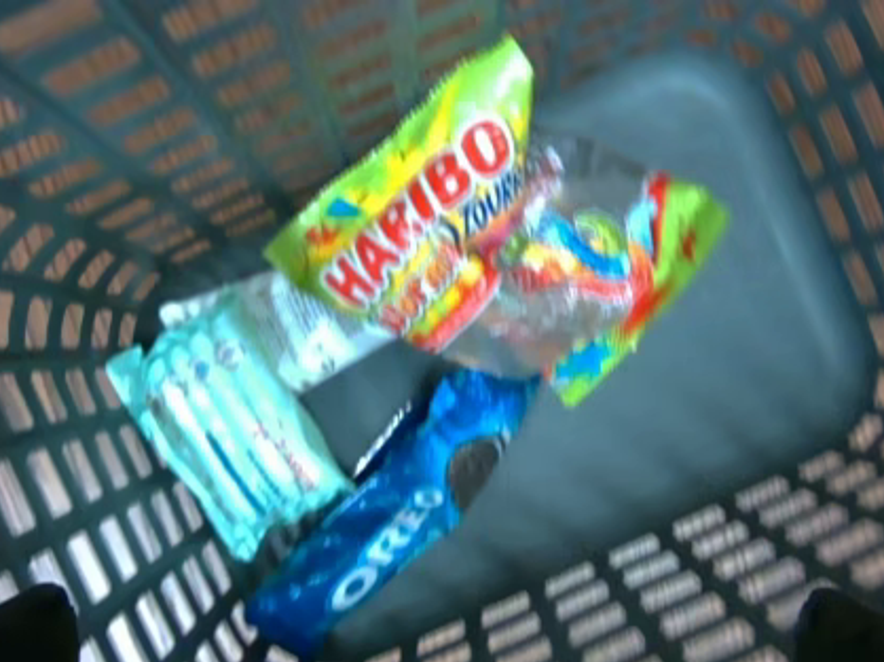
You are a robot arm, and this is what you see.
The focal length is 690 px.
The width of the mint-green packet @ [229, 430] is 7.0 cm.
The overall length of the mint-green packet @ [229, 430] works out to 11.3 cm.
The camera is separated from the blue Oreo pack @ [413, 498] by 34.7 cm.
